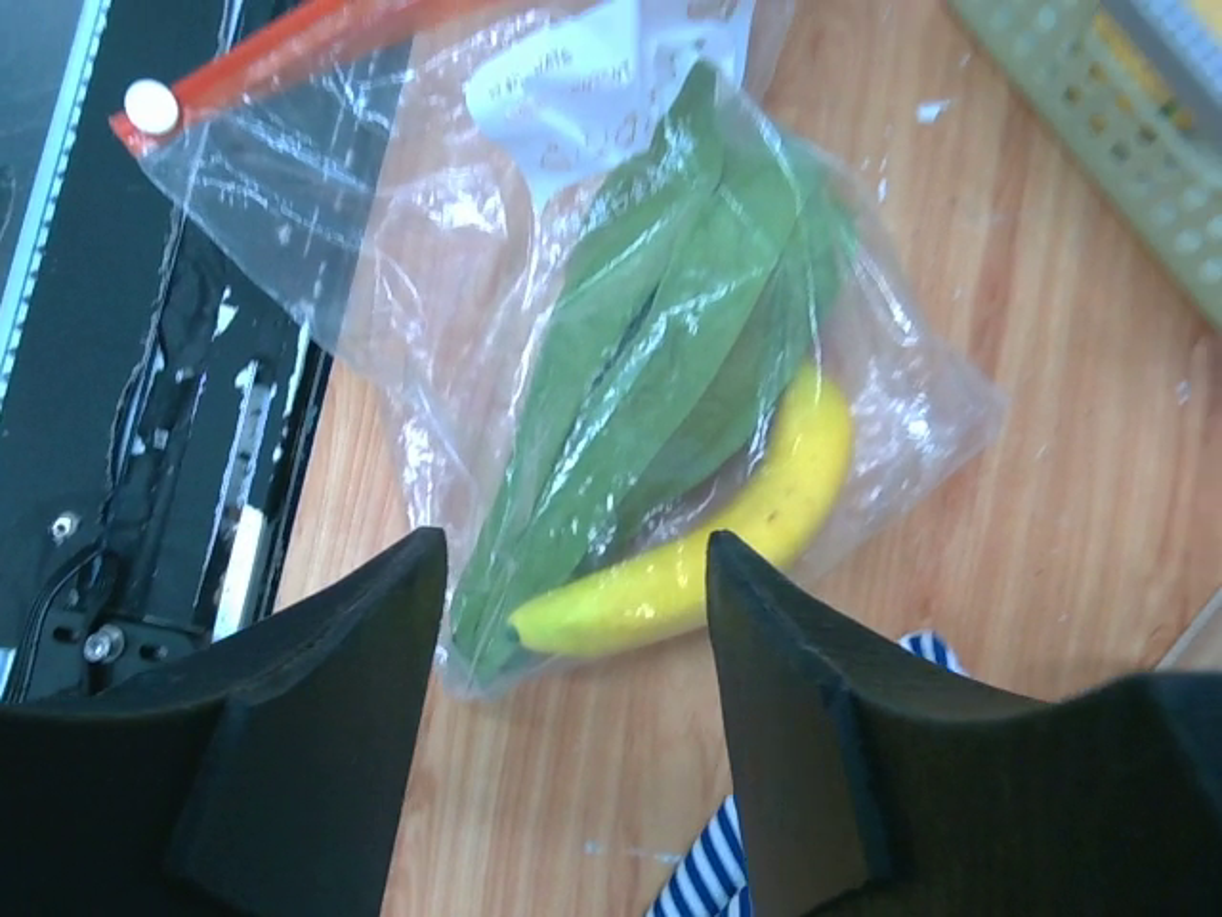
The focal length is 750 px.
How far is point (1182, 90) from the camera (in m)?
0.238
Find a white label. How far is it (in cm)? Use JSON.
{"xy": [575, 100], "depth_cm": 23.7}
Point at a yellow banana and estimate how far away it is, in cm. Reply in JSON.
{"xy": [642, 600], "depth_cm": 24.5}
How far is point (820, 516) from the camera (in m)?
0.264
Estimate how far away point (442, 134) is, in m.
0.315
